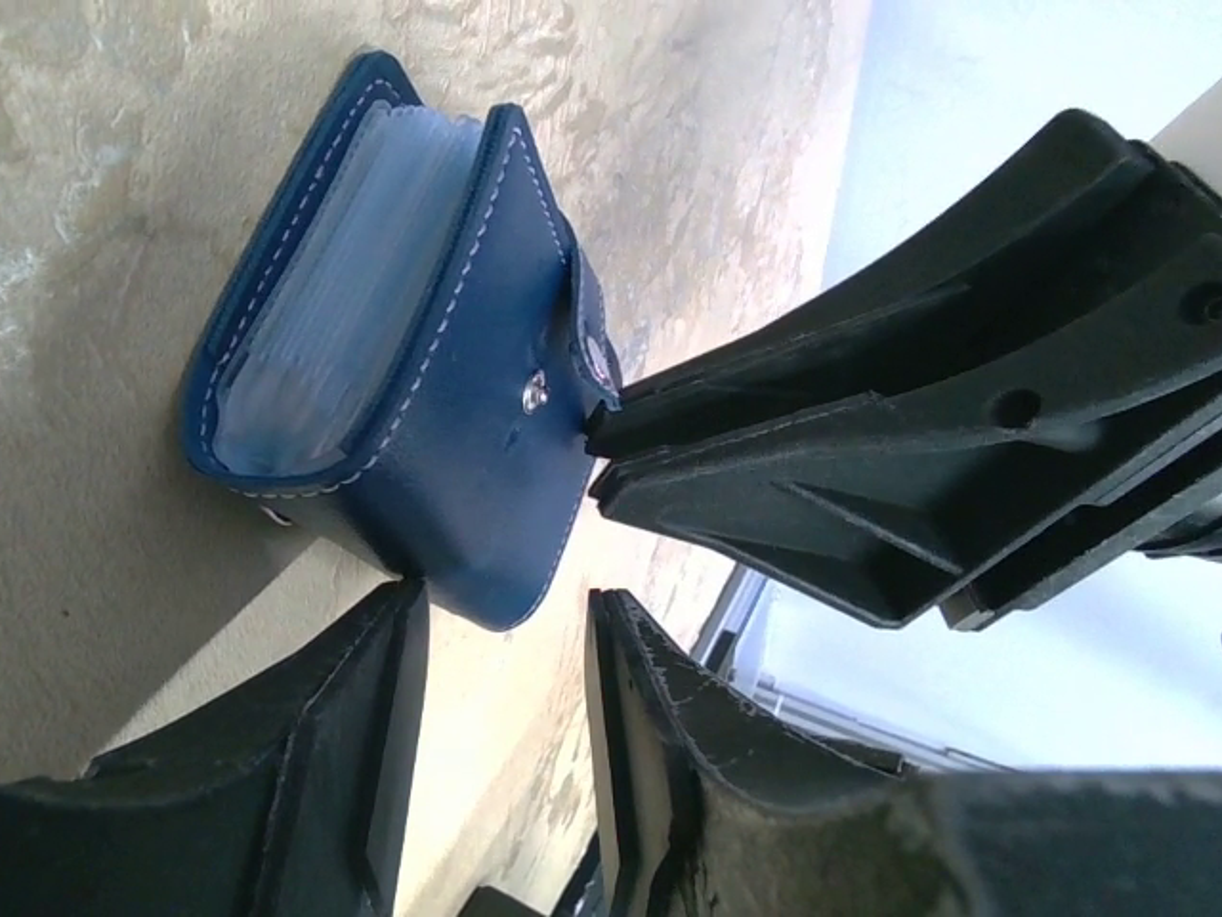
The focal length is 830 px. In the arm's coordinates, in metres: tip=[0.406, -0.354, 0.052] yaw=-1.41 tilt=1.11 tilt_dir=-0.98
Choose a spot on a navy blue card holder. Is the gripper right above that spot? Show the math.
Navy blue card holder: pixel (449, 491)
Going straight down, the gripper lands at: (447, 578)
Error right in the image ≈ -0.001 m
Error up in the image ≈ 0.019 m
Image right, in the arm's axes = (cos(yaw), sin(yaw)) = (cos(-1.41), sin(-1.41)) = (0.160, -0.987)
Image up, in the arm's axes = (-sin(yaw), cos(yaw)) = (0.987, 0.160)
Move = error right × image right + error up × image up = -0.001 × (0.160, -0.987) + 0.019 × (0.987, 0.160) = (0.019, 0.004) m
Goal = tip + move = (0.406, -0.354) + (0.019, 0.004) = (0.425, -0.350) m
Length of the move = √(0.019² + 0.004²) = 0.019 m
Lined up (within 0.02 m)? 0.019 < 0.02, so yes
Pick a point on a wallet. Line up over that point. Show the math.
Wallet: pixel (403, 371)
Going straight down, the gripper lands at: (447, 578)
Error right in the image ≈ -0.012 m
Error up in the image ≈ 0.045 m
Image right, in the arm's axes = (cos(yaw), sin(yaw)) = (cos(-1.41), sin(-1.41)) = (0.160, -0.987)
Image up, in the arm's axes = (-sin(yaw), cos(yaw)) = (0.987, 0.160)
Move = error right × image right + error up × image up = -0.012 × (0.160, -0.987) + 0.045 × (0.987, 0.160) = (0.042, 0.019) m
Goal = tip + move = (0.406, -0.354) + (0.042, 0.019) = (0.448, -0.335) m
Length of the move = √(0.042² + 0.019²) = 0.046 m
Lined up before moving (within 0.02 m)? 0.046 ≥ 0.02, so no
